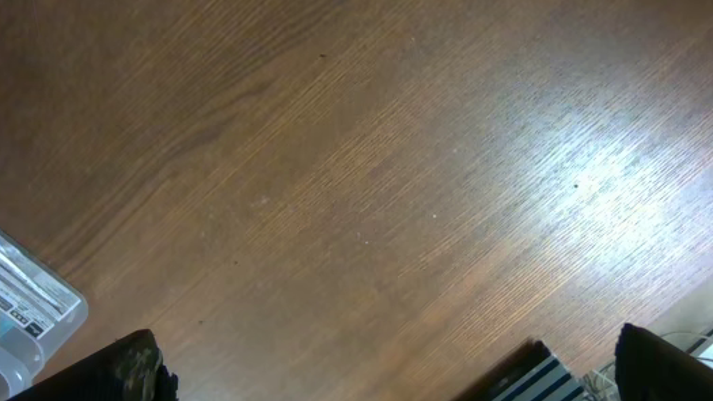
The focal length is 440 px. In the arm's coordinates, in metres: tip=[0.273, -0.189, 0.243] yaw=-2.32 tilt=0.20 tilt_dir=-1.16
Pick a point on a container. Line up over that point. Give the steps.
Container: pixel (12, 309)
Going straight down, the gripper lands at: (347, 159)
Offset right in the image ~ -0.225 m
Offset up in the image ~ -0.088 m
Image right, in the arm's axes = (cos(yaw), sin(yaw)) = (cos(-2.32), sin(-2.32)) = (-0.681, -0.732)
Image up, in the arm's axes = (-sin(yaw), cos(yaw)) = (0.732, -0.681)
Move = offset right * image right + offset up * image up = -0.225 * (-0.681, -0.732) + (-0.088) * (0.732, -0.681) = (0.089, 0.225) m
Target = tip + move = (0.273, -0.189) + (0.089, 0.225) = (0.362, 0.036) m
Length of the move = sqrt(0.089**2 + 0.225**2) = 0.242 m
Lined up before moving (within 0.02 m)? 0.242 >= 0.02, so no
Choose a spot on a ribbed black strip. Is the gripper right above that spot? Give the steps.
Ribbed black strip: pixel (546, 370)
Going straight down, the gripper lands at: (347, 159)
Offset right in the image ~ 0.175 m
Offset up in the image ~ -0.191 m
Image right, in the arm's axes = (cos(yaw), sin(yaw)) = (cos(-2.32), sin(-2.32)) = (-0.681, -0.732)
Image up, in the arm's axes = (-sin(yaw), cos(yaw)) = (0.732, -0.681)
Move = offset right * image right + offset up * image up = 0.175 * (-0.681, -0.732) + (-0.191) * (0.732, -0.681) = (-0.259, 0.002) m
Target = tip + move = (0.273, -0.189) + (-0.259, 0.002) = (0.014, -0.187) m
Length of the move = sqrt((-0.259)**2 + 0.002**2) = 0.259 m
Lined up (within 0.02 m)? 0.259 >= 0.02, so no
